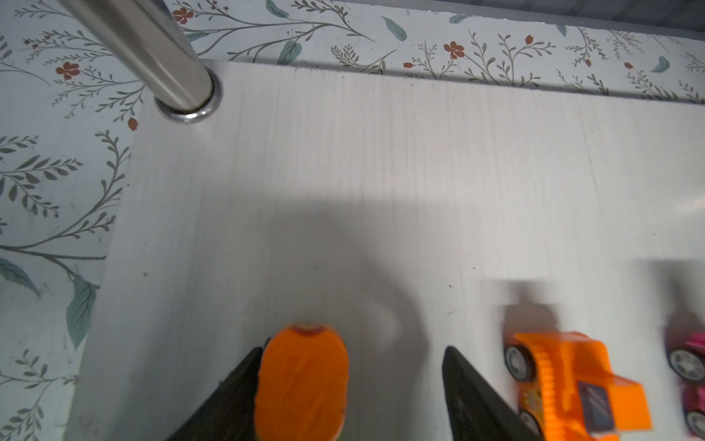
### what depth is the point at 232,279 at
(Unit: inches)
4.1 in from the camera.

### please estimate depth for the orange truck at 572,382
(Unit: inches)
Somewhere near 3.4 in.

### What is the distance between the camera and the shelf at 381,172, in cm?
I'd say 12.2 cm.

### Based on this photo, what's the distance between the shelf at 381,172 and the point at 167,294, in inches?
They're about 4.1 in apart.

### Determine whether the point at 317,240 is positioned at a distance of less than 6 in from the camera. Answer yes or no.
Yes

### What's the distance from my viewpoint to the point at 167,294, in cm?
The point at 167,294 sits about 10.1 cm away.

